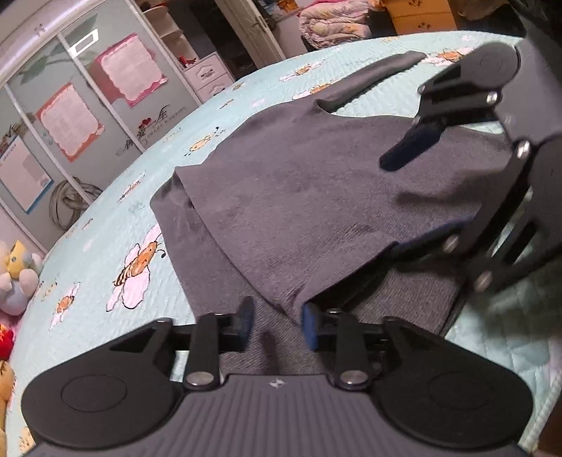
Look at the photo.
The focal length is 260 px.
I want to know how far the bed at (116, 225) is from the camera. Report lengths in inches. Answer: Around 24.2 in.
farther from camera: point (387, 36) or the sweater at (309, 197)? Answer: It's point (387, 36).
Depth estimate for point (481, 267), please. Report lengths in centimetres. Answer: 9.1 cm, roughly.
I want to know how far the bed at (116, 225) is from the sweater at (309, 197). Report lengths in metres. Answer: It comes to 0.595 m.
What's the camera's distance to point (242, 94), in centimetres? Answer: Depth: 98.2 cm.
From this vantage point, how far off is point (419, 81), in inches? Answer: 14.1 in, roughly.
